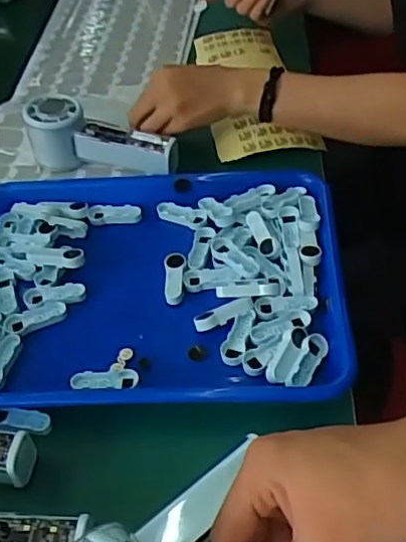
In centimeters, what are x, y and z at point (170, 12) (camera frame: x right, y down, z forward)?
(-4.3, -34.5, 82.1)

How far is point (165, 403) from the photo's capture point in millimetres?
401

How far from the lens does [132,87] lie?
69.5 cm

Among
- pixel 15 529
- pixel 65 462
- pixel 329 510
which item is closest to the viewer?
pixel 329 510

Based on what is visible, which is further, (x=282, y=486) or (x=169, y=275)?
(x=169, y=275)

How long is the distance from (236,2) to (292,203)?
0.308m

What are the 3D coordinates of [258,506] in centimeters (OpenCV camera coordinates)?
(2.3, 9.9, 23.9)

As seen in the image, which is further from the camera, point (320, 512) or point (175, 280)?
point (175, 280)

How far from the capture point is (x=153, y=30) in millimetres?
788

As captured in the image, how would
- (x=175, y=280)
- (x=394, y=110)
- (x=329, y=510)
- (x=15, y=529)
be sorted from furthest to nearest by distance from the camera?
1. (x=394, y=110)
2. (x=175, y=280)
3. (x=15, y=529)
4. (x=329, y=510)

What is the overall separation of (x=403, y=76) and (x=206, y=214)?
219mm

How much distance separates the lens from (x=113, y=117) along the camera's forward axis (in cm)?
67.7

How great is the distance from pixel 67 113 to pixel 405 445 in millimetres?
461

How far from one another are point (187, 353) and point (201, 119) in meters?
0.260

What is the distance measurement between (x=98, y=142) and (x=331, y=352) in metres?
0.307

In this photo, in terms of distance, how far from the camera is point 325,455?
0.779ft

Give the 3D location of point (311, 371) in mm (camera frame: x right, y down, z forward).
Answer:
(80, 74, 425)

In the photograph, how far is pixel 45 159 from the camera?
1.985ft

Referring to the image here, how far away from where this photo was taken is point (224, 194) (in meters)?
0.558

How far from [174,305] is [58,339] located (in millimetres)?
96

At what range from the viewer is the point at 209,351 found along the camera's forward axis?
453 millimetres

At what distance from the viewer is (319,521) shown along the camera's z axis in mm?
224

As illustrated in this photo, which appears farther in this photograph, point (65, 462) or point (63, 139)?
point (63, 139)
